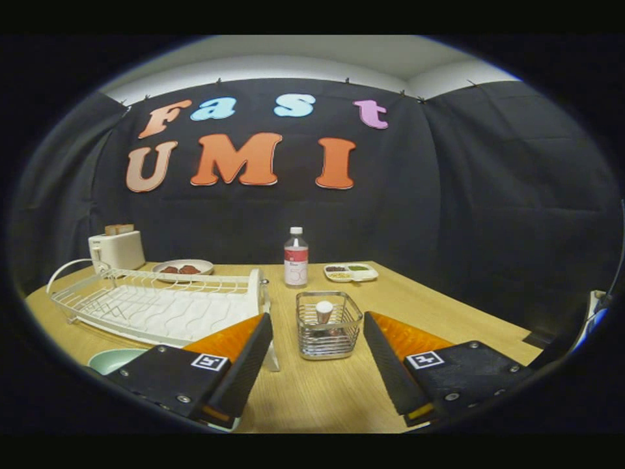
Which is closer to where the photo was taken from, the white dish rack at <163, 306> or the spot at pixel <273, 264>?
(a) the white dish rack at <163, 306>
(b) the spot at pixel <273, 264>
(a) the white dish rack at <163, 306>
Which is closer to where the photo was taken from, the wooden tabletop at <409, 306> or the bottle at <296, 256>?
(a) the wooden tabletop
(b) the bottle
(a) the wooden tabletop
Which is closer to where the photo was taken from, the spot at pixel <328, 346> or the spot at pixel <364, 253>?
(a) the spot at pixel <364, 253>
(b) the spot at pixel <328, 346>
(b) the spot at pixel <328, 346>
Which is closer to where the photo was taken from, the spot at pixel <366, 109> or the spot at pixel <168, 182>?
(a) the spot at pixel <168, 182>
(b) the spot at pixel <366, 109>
(a) the spot at pixel <168, 182>
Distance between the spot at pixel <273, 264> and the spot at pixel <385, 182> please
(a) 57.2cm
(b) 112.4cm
(a) 57.2cm
